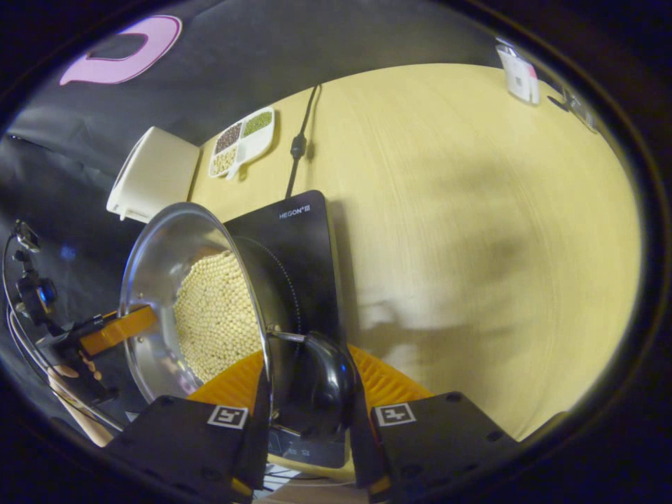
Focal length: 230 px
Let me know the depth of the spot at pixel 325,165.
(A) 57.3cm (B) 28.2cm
(B)
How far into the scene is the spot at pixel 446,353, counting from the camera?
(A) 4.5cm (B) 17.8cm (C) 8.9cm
(B)
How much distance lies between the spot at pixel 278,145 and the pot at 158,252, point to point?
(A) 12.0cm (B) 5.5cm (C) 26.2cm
(C)
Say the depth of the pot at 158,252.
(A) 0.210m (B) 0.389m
(A)
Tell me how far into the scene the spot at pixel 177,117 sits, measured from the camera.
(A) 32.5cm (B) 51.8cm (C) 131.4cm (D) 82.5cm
(A)
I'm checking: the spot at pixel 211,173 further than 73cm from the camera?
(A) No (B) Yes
(A)
